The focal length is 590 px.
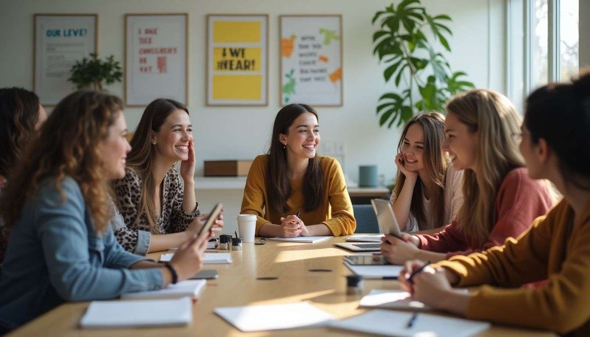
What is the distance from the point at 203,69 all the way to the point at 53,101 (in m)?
1.29

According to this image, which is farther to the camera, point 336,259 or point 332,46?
point 332,46

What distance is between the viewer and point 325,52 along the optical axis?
4.89 m

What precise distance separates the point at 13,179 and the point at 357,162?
12.2 ft

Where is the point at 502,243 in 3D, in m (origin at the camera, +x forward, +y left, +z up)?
(1.67, -0.59, -0.21)

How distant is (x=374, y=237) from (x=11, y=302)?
1.57 meters

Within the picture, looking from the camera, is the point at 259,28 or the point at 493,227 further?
the point at 259,28

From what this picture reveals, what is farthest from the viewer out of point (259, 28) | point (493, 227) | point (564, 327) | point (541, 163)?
point (259, 28)

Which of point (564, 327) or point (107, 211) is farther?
point (107, 211)

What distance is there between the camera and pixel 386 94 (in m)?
4.66

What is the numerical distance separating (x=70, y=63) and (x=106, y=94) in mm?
3711

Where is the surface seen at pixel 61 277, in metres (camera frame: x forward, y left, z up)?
(1.30, 0.51, -0.24)

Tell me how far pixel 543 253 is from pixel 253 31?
3.77 metres

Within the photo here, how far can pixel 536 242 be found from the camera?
151cm

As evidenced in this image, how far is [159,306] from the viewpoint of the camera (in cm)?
125

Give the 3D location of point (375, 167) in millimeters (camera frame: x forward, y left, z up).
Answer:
(4680, -638, 9)

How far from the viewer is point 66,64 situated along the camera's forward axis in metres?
4.94

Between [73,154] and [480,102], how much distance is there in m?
1.19

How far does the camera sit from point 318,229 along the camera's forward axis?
268 cm

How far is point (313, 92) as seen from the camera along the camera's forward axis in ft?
16.1

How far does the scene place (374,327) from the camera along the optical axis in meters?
1.12

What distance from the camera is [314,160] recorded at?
121 inches

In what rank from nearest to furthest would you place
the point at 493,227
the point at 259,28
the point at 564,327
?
the point at 564,327 < the point at 493,227 < the point at 259,28
